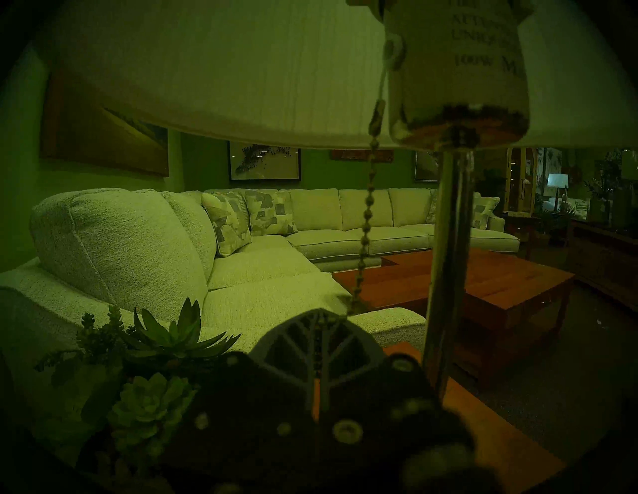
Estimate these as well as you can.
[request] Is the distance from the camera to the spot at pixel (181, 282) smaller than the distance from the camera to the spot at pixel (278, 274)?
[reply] yep
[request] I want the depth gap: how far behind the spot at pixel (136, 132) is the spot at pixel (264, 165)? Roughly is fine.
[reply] 151 centimetres
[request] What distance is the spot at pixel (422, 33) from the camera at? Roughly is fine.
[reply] 6 centimetres
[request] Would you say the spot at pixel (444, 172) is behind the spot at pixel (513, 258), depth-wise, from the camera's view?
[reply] nope
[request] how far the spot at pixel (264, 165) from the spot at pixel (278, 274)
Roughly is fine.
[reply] 179 centimetres
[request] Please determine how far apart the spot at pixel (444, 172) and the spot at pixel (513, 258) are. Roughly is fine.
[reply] 196 centimetres
